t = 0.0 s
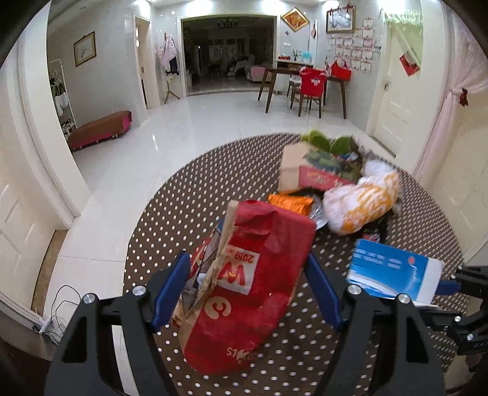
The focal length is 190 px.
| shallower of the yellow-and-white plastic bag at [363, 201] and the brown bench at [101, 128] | yellow-and-white plastic bag |
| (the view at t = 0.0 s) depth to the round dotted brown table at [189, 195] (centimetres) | 26 |
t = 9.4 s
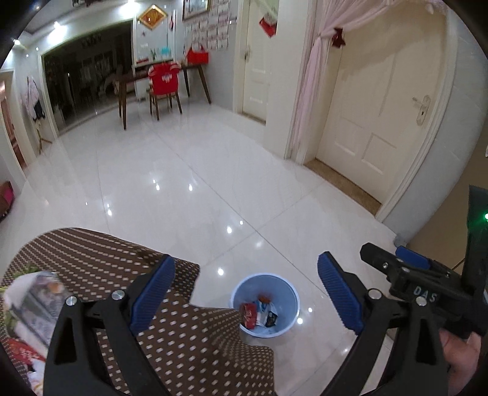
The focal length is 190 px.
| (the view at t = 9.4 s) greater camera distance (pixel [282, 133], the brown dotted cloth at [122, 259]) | pixel [282, 133] |
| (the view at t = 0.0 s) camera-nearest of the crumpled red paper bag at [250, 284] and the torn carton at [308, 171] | crumpled red paper bag |
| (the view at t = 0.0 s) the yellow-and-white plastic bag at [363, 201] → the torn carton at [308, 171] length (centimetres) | 9 |
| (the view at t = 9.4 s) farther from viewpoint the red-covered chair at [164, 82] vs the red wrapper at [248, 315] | red-covered chair |
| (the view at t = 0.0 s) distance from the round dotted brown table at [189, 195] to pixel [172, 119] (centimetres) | 276 |
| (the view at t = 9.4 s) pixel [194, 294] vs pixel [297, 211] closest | pixel [194, 294] |
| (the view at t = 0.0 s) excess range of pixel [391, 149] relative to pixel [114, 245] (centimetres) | 94 |
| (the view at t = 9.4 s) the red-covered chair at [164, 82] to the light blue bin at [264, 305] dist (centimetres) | 255 |
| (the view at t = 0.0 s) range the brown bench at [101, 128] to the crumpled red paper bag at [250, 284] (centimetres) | 308 |
